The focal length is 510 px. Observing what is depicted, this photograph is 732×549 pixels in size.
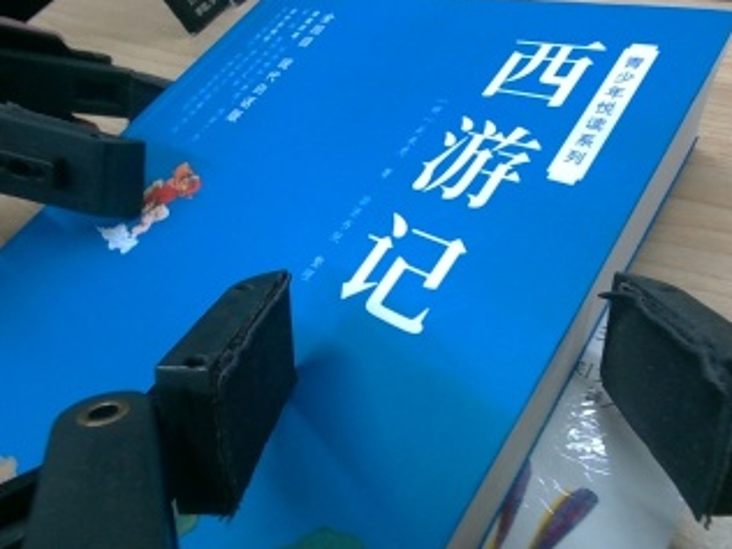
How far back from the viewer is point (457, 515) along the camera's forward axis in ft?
0.22

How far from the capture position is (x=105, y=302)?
0.12 m

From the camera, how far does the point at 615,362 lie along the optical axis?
8.5 centimetres

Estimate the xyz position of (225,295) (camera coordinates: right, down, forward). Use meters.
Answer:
(-0.022, 0.003, 0.082)

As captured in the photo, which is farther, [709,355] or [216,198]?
[216,198]

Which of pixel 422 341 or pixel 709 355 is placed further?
pixel 422 341

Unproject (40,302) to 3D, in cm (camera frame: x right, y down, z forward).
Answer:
(-8.4, 0.7, 13.7)

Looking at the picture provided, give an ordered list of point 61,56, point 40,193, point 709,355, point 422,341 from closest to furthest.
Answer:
point 709,355 < point 422,341 < point 40,193 < point 61,56

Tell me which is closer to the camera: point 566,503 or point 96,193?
point 566,503

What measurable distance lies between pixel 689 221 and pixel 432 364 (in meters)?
0.10

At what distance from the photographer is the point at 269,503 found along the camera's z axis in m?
0.08

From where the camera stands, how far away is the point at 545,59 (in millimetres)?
121

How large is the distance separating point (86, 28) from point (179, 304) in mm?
370

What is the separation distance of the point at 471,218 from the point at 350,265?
25 mm

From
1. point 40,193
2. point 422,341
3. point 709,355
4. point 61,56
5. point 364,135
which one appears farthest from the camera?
point 61,56

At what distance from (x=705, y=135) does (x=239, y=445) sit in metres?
0.16

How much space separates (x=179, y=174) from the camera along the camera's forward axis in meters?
0.16

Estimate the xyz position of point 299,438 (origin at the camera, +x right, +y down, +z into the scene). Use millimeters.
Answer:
(-11, 27, 84)

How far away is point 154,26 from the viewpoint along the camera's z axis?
0.34 meters

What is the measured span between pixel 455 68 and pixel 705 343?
9.3 centimetres

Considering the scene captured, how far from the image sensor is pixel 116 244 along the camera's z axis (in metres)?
0.14

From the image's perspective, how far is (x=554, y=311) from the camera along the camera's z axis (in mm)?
79

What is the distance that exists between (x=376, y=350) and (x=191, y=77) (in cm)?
14.7
